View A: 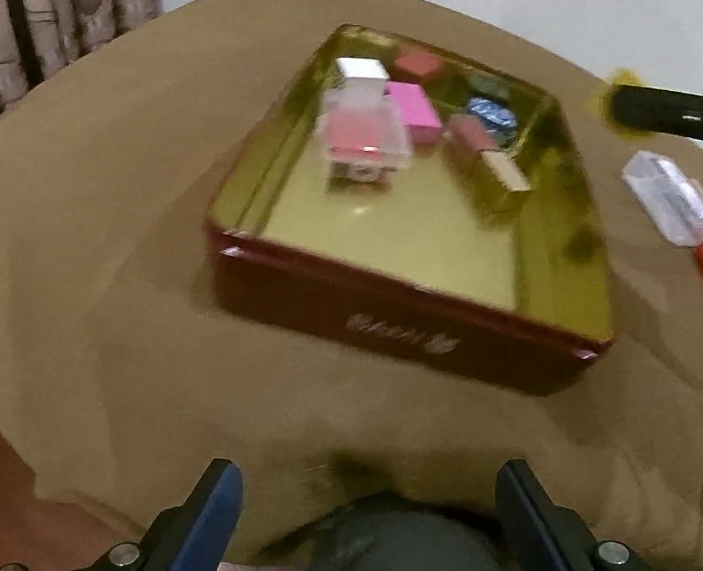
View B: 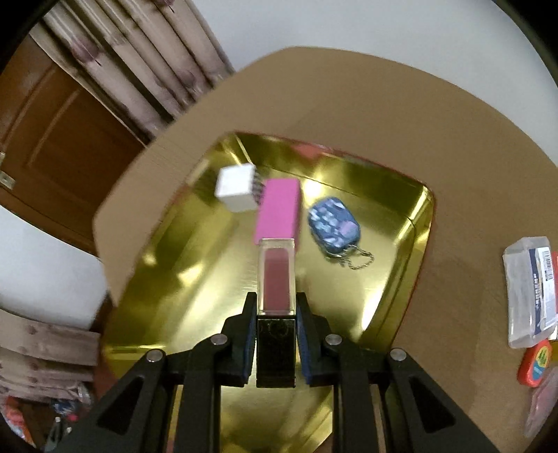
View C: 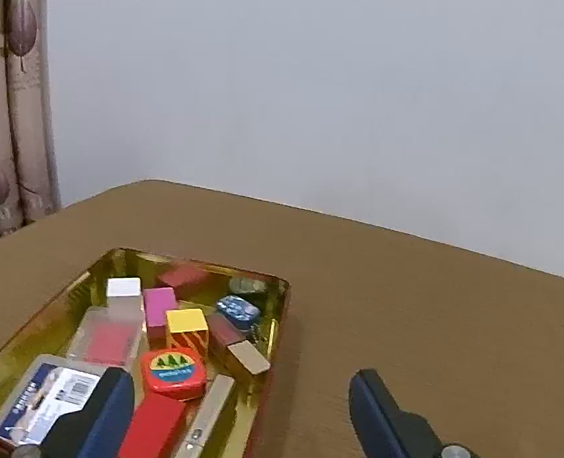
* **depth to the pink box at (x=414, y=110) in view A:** 28.7 centimeters
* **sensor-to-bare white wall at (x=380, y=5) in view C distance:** 52.6 centimeters
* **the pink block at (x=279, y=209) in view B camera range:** 16.2 centimeters
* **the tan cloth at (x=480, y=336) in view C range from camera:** 37.6 centimeters
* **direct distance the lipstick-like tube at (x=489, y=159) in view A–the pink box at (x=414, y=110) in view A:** 6.5 centimeters
